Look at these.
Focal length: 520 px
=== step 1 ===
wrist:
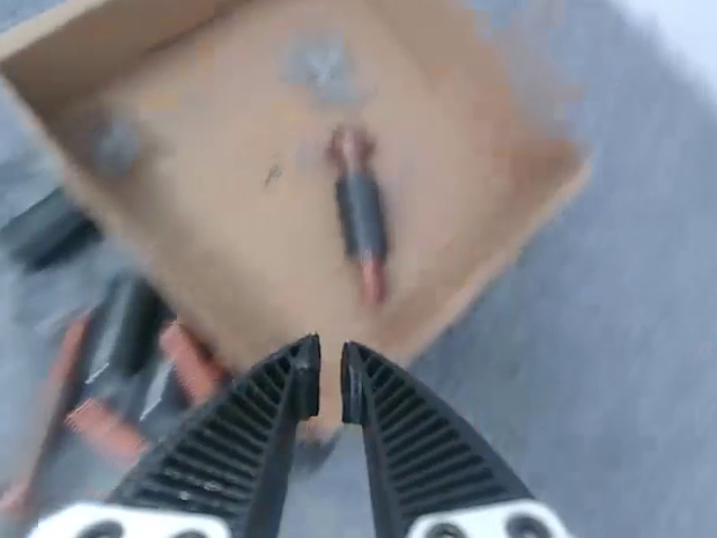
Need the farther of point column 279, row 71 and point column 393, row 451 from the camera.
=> point column 279, row 71
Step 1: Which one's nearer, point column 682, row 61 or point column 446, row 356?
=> point column 446, row 356
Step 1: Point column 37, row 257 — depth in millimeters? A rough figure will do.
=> about 194 mm
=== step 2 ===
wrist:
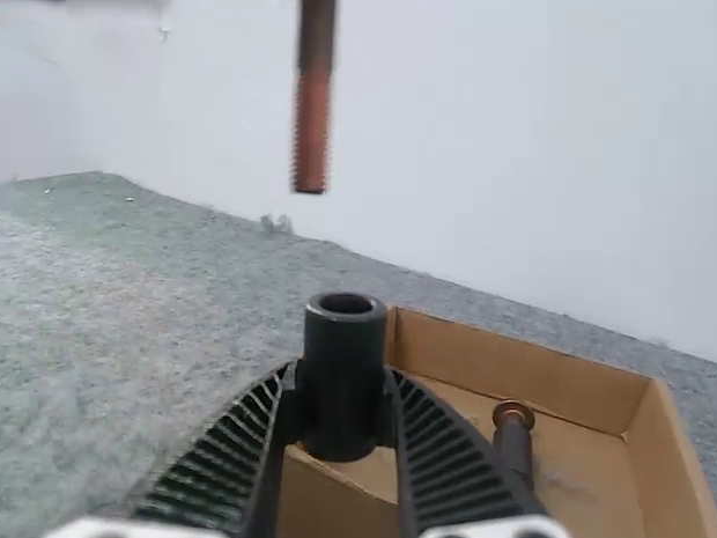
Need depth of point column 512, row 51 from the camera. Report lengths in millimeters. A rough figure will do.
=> about 369 mm
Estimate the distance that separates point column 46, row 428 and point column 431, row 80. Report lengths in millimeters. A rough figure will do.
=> about 338 mm
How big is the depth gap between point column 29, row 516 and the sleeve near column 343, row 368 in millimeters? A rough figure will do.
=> about 83 mm
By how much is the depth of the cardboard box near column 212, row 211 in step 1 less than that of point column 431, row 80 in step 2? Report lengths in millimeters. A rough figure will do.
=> 185 mm
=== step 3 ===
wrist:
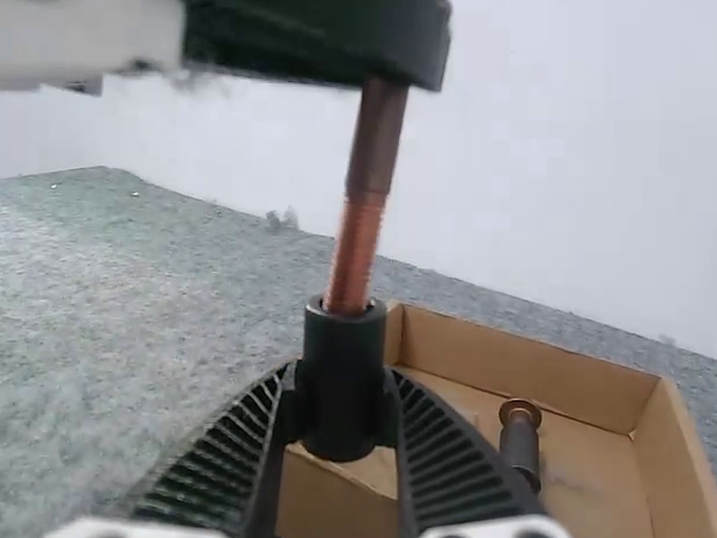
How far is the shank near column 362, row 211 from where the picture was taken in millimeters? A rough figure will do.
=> about 107 mm
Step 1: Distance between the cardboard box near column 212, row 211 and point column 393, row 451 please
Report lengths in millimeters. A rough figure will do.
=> about 149 mm
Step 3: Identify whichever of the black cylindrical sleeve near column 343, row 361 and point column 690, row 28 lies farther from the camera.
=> point column 690, row 28
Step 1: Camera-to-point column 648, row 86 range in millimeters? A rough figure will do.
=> about 284 mm
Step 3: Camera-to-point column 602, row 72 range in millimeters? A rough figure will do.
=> about 348 mm
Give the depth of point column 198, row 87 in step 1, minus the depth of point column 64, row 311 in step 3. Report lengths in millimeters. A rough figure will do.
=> -109 mm
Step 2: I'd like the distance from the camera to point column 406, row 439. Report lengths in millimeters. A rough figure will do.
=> about 96 mm
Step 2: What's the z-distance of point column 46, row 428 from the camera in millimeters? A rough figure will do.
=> about 239 mm
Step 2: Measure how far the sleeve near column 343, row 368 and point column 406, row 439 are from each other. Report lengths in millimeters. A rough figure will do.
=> about 22 mm
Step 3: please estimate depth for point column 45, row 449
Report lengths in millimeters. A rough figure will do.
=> about 225 mm
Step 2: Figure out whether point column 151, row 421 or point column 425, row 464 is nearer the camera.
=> point column 425, row 464
